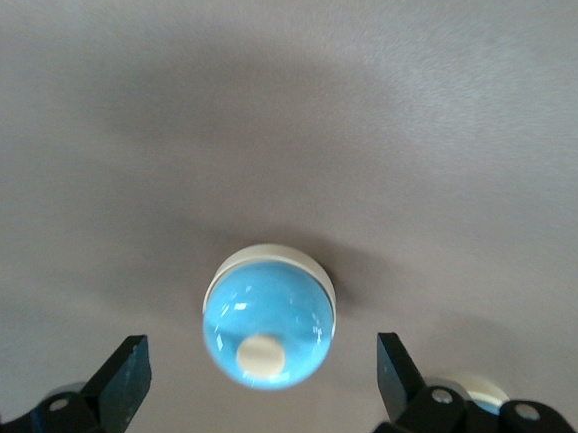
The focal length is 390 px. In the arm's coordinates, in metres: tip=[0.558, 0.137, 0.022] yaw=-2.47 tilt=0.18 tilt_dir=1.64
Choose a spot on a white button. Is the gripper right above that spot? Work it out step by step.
White button: pixel (262, 353)
Spot straight below the gripper: (262, 340)
Gap right in the picture ≈ 0.002 m
Gap up in the picture ≈ 0.003 m
Picture right, in the arm's axes = (cos(yaw), sin(yaw)) = (cos(-2.47), sin(-2.47)) = (-0.783, -0.622)
Picture up, in the arm's axes = (-sin(yaw), cos(yaw)) = (0.622, -0.783)
Move = gap right × picture right + gap up × picture up = 0.002 × (-0.783, -0.622) + 0.003 × (0.622, -0.783) = (0.000, -0.004) m
New position = tip + move = (0.558, 0.137) + (0.000, -0.004) = (0.558, 0.133) m
Length of the move = √(0.000² + (-0.004)²) = 0.004 m
Lined up (within 0.02 m)? 0.004 < 0.02, so yes
